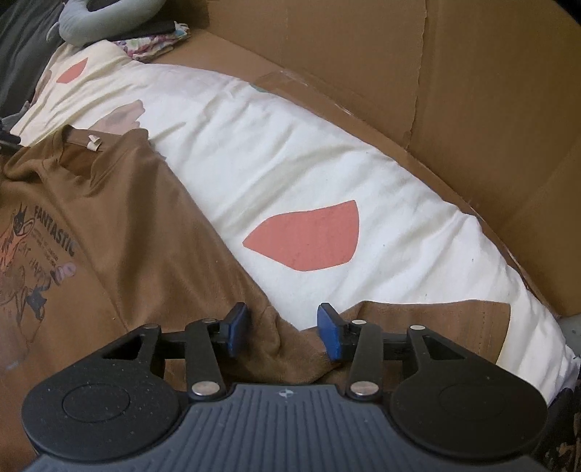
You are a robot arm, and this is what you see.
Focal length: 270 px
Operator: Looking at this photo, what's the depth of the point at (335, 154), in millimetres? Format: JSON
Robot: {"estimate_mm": 213}
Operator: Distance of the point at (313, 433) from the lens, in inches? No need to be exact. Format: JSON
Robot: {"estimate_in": 2}
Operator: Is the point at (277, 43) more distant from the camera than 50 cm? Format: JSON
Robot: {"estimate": false}
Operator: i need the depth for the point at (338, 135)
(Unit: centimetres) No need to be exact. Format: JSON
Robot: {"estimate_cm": 22}
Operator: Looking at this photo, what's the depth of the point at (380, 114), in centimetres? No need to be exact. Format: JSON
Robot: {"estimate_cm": 24}
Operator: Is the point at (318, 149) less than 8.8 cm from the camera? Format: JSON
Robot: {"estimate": false}
